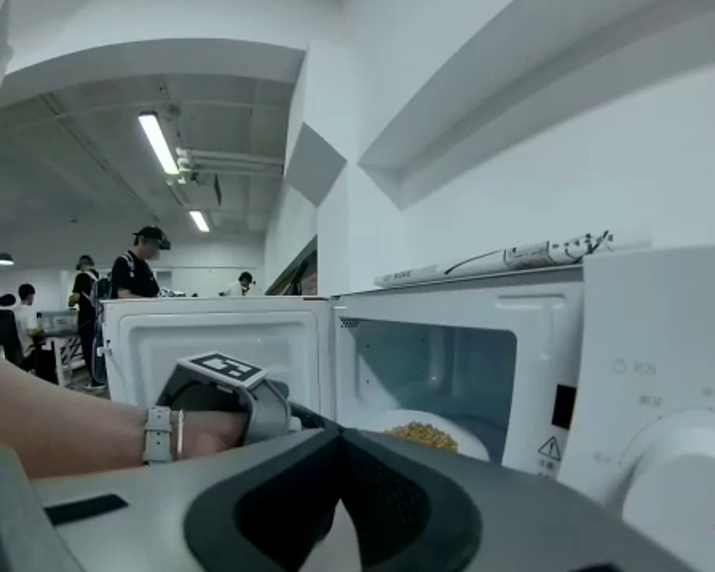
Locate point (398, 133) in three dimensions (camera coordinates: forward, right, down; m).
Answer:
(0.633, 0.115, -0.432)

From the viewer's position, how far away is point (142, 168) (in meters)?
3.042

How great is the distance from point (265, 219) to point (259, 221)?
17.2 cm

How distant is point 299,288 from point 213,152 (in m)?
2.407

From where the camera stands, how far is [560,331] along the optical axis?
99 mm

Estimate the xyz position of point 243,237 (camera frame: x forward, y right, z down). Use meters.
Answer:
(5.011, -2.493, -1.111)

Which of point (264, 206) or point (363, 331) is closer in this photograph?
point (363, 331)

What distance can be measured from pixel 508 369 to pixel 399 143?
0.663 metres

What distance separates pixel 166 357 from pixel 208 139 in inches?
140.58

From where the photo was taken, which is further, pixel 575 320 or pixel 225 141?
pixel 225 141

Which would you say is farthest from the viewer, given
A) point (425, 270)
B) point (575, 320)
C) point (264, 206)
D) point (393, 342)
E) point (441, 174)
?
point (264, 206)

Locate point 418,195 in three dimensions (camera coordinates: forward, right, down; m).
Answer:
(0.744, 0.194, -0.288)

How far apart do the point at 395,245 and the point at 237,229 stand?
5119 millimetres

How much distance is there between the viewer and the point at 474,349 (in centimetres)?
44.1

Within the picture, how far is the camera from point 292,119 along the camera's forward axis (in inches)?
38.16

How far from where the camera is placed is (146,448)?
0.351ft

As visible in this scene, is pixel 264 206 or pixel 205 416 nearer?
pixel 205 416

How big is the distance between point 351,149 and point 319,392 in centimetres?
77.0

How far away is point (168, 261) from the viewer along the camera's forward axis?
4.406 meters

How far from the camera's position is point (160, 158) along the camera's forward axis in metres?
2.324

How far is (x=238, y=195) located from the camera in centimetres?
402.9

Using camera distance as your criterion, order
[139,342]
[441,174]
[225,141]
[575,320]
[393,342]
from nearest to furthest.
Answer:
[575,320]
[139,342]
[393,342]
[441,174]
[225,141]

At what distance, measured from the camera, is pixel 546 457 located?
0.300 feet
